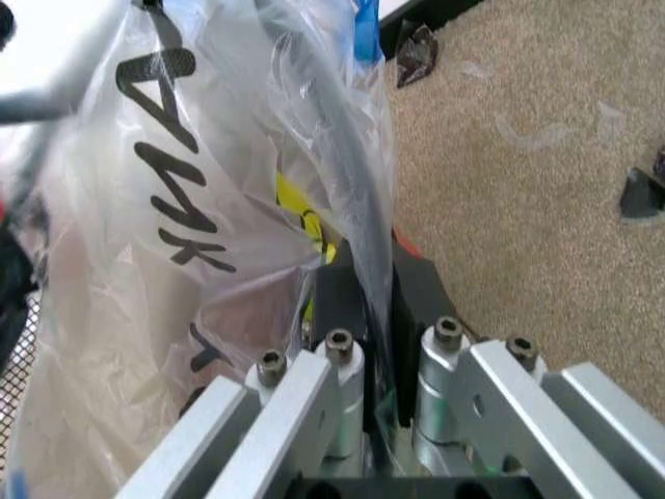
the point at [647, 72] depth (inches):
13.2
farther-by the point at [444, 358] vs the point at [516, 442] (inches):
0.8
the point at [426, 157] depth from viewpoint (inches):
17.2
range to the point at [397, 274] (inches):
4.3
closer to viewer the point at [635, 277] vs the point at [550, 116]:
point at [635, 277]
